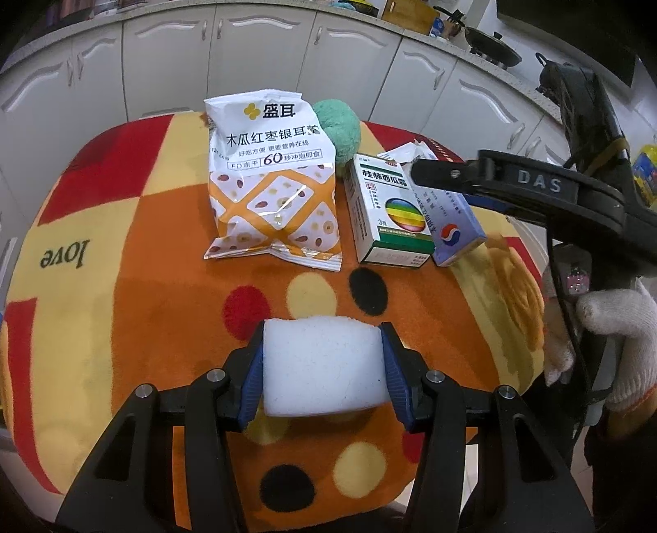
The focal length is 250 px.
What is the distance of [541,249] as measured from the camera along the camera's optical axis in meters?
0.437

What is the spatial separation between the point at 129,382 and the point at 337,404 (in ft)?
0.357

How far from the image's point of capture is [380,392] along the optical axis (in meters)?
0.094

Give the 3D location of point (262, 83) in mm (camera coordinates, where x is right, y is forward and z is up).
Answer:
(-313, 983, 917)

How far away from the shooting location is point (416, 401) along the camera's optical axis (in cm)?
6.7

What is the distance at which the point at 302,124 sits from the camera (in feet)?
0.515

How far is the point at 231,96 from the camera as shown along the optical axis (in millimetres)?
133

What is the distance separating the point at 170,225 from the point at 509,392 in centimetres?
20.8

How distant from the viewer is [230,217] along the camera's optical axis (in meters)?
0.130

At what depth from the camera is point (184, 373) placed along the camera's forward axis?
0.353 feet

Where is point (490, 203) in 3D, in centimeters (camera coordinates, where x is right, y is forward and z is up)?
(13.0, 16.4, 5.1)

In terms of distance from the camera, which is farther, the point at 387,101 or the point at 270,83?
the point at 387,101

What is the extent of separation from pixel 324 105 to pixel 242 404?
0.694 ft

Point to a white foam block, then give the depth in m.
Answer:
(325, 365), 0.096 m

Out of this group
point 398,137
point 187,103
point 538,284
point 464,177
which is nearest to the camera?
point 464,177

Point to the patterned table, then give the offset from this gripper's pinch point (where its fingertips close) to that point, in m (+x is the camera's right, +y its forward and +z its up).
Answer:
[123,287], offset (-0.125, -0.010, 0.023)

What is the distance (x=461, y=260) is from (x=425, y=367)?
160 millimetres

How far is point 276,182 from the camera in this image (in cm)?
14.5

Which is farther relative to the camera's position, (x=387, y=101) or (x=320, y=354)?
(x=387, y=101)

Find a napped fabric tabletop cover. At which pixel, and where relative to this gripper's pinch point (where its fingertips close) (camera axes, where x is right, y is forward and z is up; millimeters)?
(136, 246), offset (-129, 7, 50)
